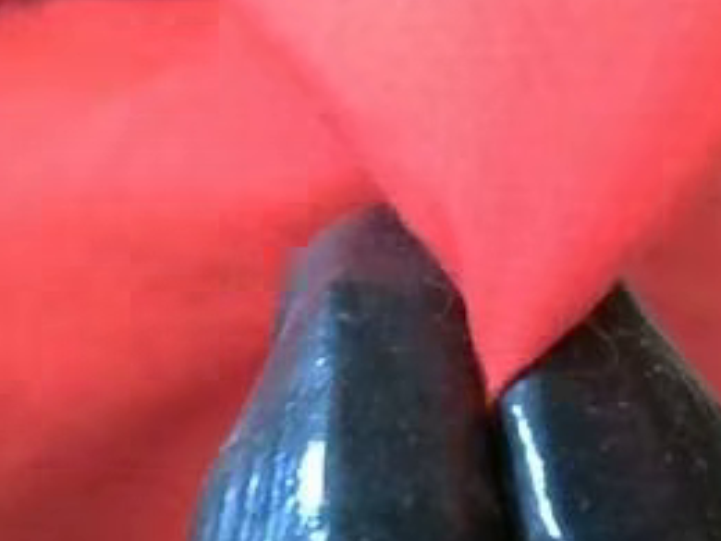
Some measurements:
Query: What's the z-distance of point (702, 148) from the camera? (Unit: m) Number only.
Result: 0.07
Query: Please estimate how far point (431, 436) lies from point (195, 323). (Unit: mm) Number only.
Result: 60
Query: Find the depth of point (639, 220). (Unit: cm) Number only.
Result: 7
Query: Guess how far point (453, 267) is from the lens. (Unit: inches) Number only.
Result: 3
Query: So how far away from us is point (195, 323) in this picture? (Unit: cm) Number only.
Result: 12
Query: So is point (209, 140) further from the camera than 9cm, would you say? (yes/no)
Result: Yes
